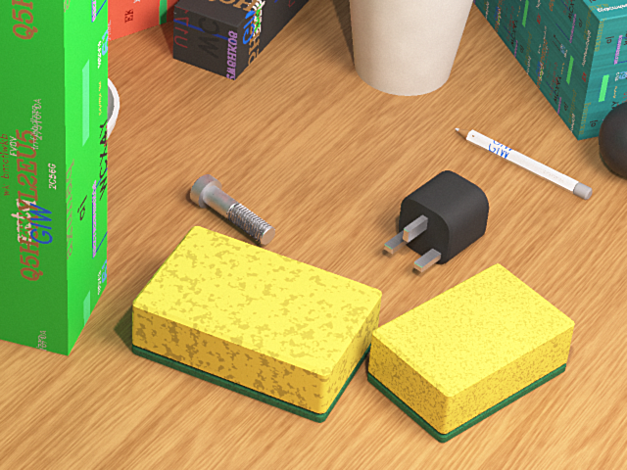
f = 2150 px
Out of the pencil at pixel (526, 164) and the sponge at pixel (469, 352), which one is the farther away? Answer: pencil
Estimate depth: the plug at pixel (441, 219). In feet, please. No need to be exact. Digits only. Answer: 4
Check: the surface at (465, 277) nearer than 3 ft to camera? Answer: nope
What's the camera depth reading for the surface at (427, 128)? In feet, please. No need to be exact. Digits only. Answer: 4
Give me the depth of the surface at (444, 208). In feet, please. No need to be exact. Digits only. Answer: 4
Of the two, the surface at (379, 346) and the surface at (228, 83), which is closest to the camera? Answer: surface at (379, 346)
Need depth of the bolt at pixel (230, 209) from the camera. In feet, please. No need to be exact. Digits only. Answer: 4
Which one is closer up, the surface at (120, 47) or the surface at (461, 422)? Answer: surface at (461, 422)
